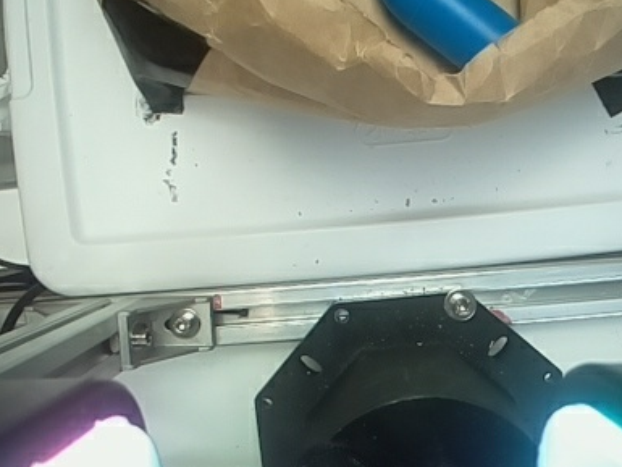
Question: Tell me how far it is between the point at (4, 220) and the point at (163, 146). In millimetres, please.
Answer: About 126 millimetres.

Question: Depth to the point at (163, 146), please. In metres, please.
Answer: About 0.292 metres.

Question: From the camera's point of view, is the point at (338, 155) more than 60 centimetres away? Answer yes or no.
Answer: No.

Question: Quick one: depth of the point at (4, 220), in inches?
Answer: About 13.1 inches.

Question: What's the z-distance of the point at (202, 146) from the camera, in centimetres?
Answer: About 29.1 centimetres.

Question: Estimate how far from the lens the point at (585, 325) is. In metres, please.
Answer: About 0.280 metres.

